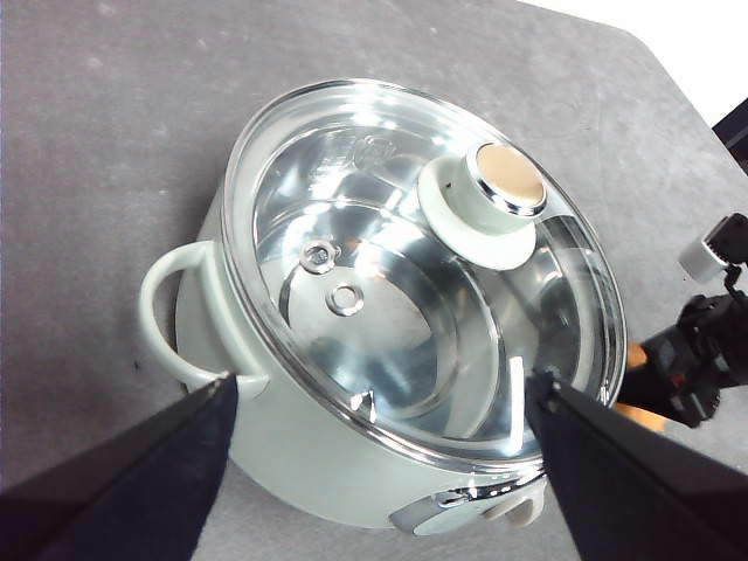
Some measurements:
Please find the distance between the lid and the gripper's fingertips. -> Approximately 28.0 cm.
